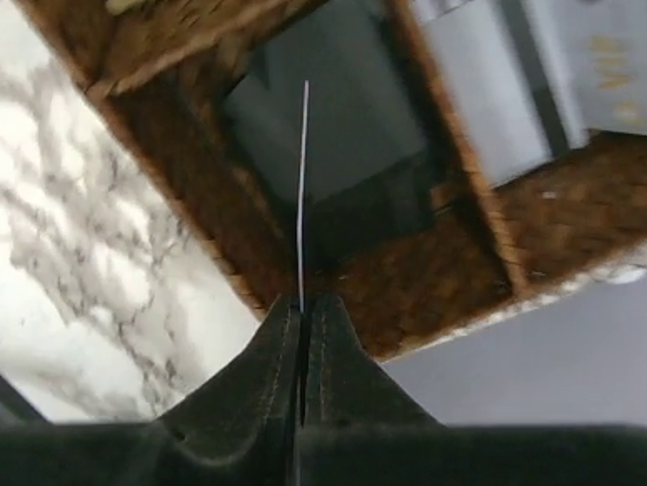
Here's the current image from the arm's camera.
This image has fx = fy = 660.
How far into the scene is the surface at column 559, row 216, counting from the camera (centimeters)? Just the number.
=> 28.2
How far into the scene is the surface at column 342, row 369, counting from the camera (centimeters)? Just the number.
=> 9.7
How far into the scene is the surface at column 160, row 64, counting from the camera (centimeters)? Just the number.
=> 18.8
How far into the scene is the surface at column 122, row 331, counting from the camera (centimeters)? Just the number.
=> 35.1
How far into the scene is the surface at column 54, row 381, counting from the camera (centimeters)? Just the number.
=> 36.7
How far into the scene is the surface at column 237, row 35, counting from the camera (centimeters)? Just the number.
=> 25.9
